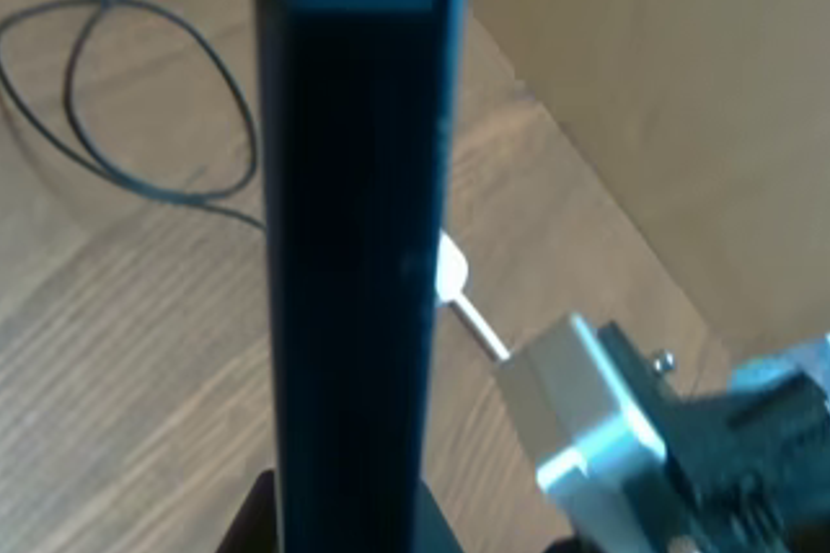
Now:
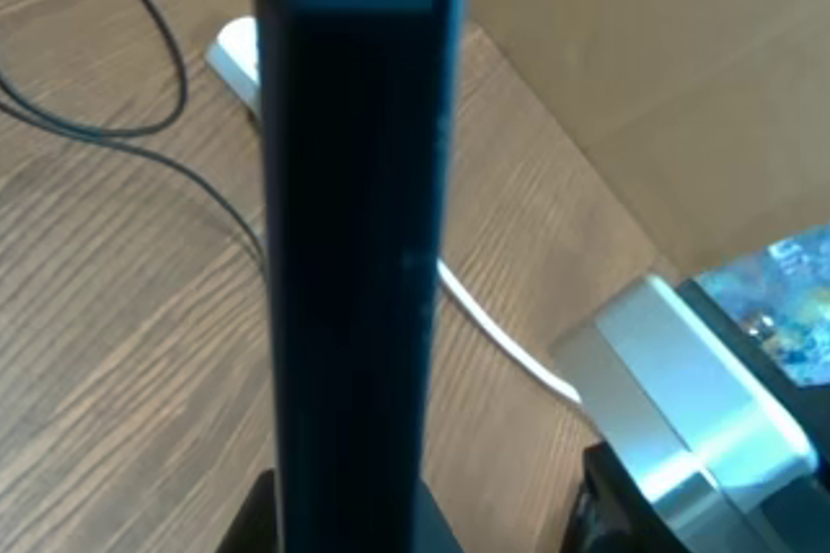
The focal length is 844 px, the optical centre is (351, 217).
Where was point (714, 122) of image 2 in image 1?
[773, 207]
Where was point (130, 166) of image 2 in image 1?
[203, 228]
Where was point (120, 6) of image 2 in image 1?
[199, 75]
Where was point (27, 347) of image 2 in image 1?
[97, 401]
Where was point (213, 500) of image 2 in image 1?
out of view
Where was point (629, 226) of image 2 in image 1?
[683, 306]
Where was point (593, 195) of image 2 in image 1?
[647, 273]
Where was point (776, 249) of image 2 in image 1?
out of view
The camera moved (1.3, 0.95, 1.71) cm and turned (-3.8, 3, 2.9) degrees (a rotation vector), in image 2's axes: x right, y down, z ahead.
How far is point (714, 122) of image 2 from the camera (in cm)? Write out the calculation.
In image 1: (773, 207)
Lens distortion: small
With the camera's turn undone = (773, 207) rotated by (3.8, -3, -2.9) degrees = (718, 132)
Disparity in y = 132 - 122 = 10 px
Pixels from centre = 132 - 217 = -85 px
Depth = (focal length * move down - pixels from centre * move ahead) / disparity = (844 * 0.95 - (-85) * 1.71) / 10 = (801.8 - (-145.35)) / 10 = 947.15 / 10 = 94.7 cm
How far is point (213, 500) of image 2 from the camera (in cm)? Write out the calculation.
In image 1: out of view, so can't triangulate
Depth ≈ 50.1 cm
